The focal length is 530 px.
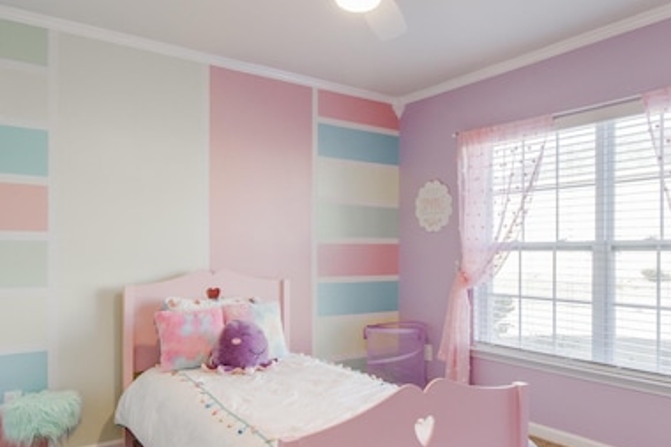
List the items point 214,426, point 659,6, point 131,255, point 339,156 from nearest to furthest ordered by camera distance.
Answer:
1. point 214,426
2. point 659,6
3. point 131,255
4. point 339,156

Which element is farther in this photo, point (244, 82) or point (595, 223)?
point (244, 82)

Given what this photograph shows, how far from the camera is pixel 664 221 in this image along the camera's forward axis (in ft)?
9.23

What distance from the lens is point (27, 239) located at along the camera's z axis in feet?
9.93

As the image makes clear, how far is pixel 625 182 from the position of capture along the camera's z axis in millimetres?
3031

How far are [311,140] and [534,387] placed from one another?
7.83 feet

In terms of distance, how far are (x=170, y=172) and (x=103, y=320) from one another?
100cm

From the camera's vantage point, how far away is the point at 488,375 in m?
3.73

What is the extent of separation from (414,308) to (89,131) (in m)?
2.66

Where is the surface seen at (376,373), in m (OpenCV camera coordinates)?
(0.33, 1.19, 4.09)

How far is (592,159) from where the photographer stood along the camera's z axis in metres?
3.20

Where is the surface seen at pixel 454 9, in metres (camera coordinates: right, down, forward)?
(0.65, -1.13, 2.90)

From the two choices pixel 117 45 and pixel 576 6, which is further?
pixel 117 45

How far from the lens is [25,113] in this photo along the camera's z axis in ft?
10.1

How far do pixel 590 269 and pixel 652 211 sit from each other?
505 mm

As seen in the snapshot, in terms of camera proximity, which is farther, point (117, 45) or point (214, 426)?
point (117, 45)

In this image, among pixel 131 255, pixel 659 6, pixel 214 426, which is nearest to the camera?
pixel 214 426

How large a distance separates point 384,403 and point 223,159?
7.97ft

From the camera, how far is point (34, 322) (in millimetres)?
3020

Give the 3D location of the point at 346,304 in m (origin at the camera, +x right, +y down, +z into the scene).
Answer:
(0.10, 0.66, 4.19)

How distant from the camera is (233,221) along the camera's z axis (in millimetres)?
3734

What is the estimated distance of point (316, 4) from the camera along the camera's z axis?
2870 mm

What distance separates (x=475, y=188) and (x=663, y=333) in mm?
1536
